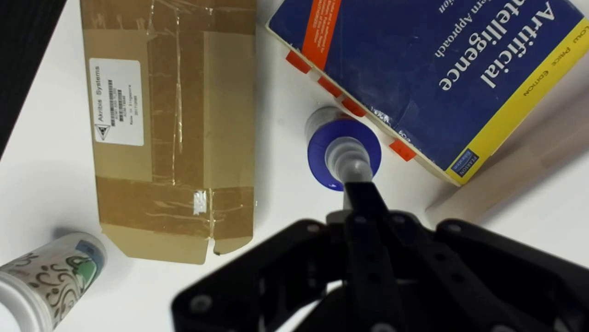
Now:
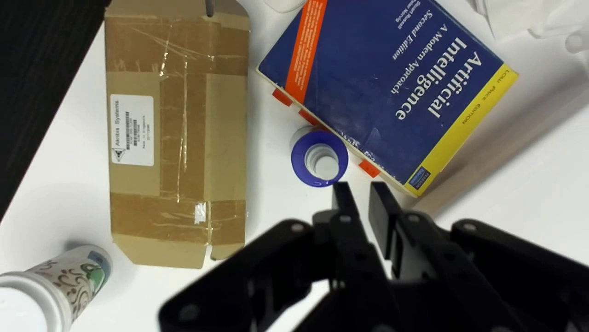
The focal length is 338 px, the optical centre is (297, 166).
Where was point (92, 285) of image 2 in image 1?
[80, 281]
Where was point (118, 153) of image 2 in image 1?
[102, 130]
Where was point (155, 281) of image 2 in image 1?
[155, 275]
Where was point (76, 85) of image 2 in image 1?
[54, 48]
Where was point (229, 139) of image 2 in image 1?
[233, 115]
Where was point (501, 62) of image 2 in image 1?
[581, 16]
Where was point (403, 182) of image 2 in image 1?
[444, 168]
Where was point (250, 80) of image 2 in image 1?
[258, 41]
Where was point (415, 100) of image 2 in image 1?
[465, 66]
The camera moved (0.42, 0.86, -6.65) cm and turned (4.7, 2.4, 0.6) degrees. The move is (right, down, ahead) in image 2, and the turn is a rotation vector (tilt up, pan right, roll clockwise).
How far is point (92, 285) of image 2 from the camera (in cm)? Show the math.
Match in image 1: (80, 281)
Lens distortion: small
Corrected for the turn = (80, 281) rotated by (-4.7, -2.4, -0.6) degrees = (53, 319)
Disparity in x = 53 − 92 = -39 px
Pixels from centre = 53 − 297 = -244 px
Depth = (focal length × move right − pixels from centre × move ahead) ÷ disparity = (338 × 0.42 − (-244) × (-6.65)) ÷ (-39) = (141.96 − 1622.6) ÷ (-39) = -1480.64 ÷ (-39) = 38.0 cm
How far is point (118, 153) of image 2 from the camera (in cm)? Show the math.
Match in image 1: (102, 130)
Lens distortion: small
Corrected for the turn = (102, 130) rotated by (-4.7, -2.4, -0.6) degrees = (83, 159)
Disparity in x = 83 − 118 = -35 px
Pixels from centre = 83 − 297 = -214 px
Depth = (focal length × move right − pixels from centre × move ahead) ÷ disparity = (338 × 0.42 − (-214) × (-6.65)) ÷ (-35) = (141.96 − 1423.1) ÷ (-35) = -1281.14 ÷ (-35) = 36.6 cm
